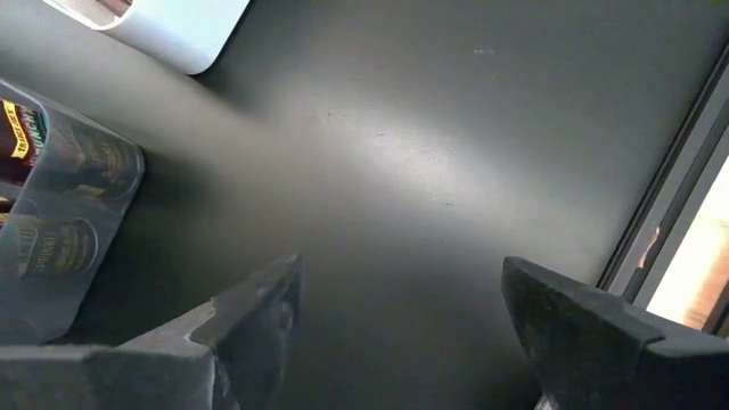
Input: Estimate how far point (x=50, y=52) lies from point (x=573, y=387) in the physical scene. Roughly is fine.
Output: The real-world distance between point (x=573, y=387) and point (x=50, y=52) is approximately 48 centimeters.
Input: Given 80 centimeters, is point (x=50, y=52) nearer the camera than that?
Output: Yes
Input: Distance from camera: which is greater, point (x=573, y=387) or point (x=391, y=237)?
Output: From the camera's viewpoint, the farther of point (x=573, y=387) and point (x=391, y=237) is point (x=391, y=237).
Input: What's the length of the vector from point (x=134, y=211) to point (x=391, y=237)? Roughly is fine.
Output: The direct distance between point (x=134, y=211) and point (x=391, y=237) works out to 22 centimeters.
